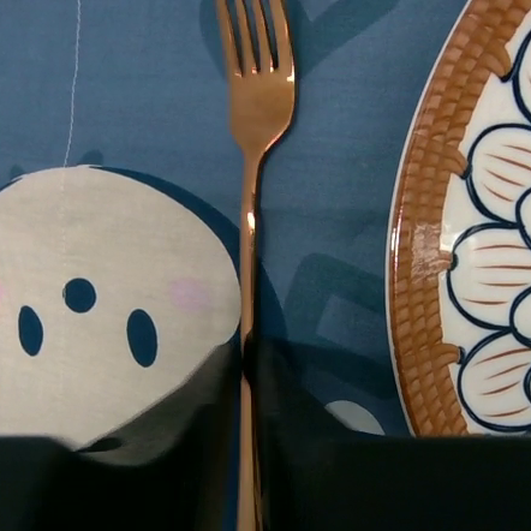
Side offset from my fingertips to the plate at column 515, row 269?
(1) right 66 millimeters
(2) left 66 millimeters
Answer:
(1)
how far from the shiny copper-coloured fork at column 262, row 83 are the gripper tips right now
(1) 301 millimeters
(2) 82 millimeters
(3) 43 millimeters
(4) 157 millimeters
Answer:
(2)
